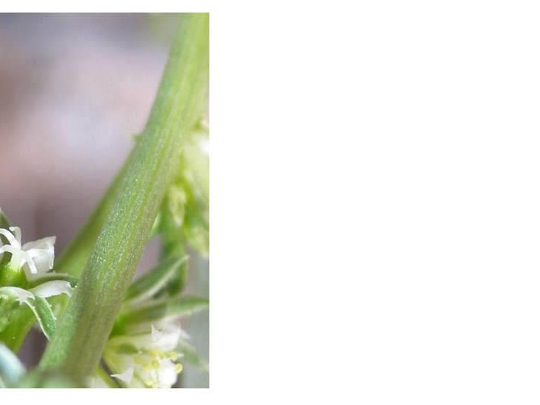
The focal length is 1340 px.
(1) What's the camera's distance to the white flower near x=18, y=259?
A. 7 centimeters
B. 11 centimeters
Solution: A
